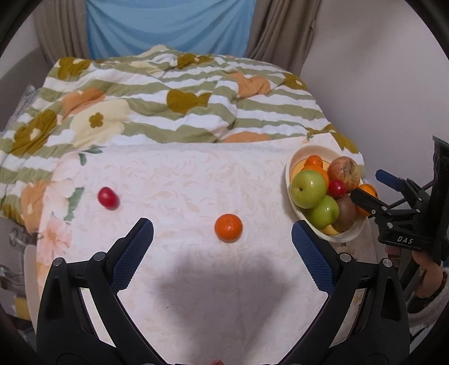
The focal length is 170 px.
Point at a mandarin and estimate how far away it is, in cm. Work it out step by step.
Position in the image: (228, 227)
Edge pixels: (213, 228), (242, 228)
Apparent size = 242 − 213 = 29 px
Real size ≈ 3.7 cm
Depth = focal length × real size ÷ apparent size = 170 × 3.7 ÷ 29 = 21.7 cm
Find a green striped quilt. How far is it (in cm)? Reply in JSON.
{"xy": [196, 107], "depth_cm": 57.1}
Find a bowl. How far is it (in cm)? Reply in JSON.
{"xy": [302, 154], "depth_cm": 30.7}
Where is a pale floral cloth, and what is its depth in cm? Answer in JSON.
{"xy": [196, 180], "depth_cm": 27.3}
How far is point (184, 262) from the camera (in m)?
0.204
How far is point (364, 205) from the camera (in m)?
0.139
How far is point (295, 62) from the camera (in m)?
1.077
